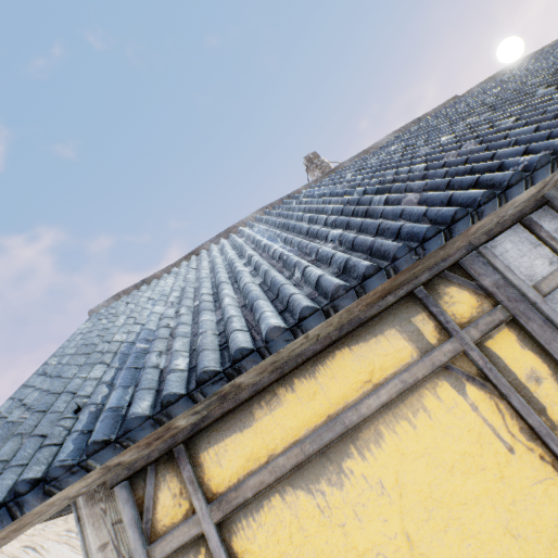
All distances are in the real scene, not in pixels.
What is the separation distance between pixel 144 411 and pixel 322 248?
4.66 feet

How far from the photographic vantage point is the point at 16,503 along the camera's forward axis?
64.4 inches

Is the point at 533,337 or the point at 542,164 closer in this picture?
the point at 542,164

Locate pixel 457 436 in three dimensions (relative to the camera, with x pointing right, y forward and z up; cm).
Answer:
(98, 197, -86)

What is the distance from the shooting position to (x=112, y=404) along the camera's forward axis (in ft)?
6.13

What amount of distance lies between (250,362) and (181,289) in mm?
2548

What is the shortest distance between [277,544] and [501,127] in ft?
10.8

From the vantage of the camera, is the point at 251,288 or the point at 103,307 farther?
the point at 103,307

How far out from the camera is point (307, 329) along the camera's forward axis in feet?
5.73

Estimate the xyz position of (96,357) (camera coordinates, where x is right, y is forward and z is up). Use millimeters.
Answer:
(-1593, 3081, -677)

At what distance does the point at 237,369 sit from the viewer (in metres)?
1.70

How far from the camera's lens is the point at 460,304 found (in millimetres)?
2228

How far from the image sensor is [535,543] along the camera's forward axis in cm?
176

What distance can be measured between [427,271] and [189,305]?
75.6 inches

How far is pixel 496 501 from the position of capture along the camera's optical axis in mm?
1839

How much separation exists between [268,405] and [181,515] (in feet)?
2.43

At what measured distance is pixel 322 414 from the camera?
211cm

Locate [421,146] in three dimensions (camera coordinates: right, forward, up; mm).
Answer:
(1687, 4007, 1577)

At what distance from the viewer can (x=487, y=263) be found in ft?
7.52

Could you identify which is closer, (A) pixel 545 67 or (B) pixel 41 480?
(B) pixel 41 480

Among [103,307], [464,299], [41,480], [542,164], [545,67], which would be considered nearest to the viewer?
[41,480]

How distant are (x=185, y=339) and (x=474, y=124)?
3.64 meters

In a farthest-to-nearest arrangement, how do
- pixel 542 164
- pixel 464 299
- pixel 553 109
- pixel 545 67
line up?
pixel 545 67 > pixel 553 109 > pixel 464 299 > pixel 542 164
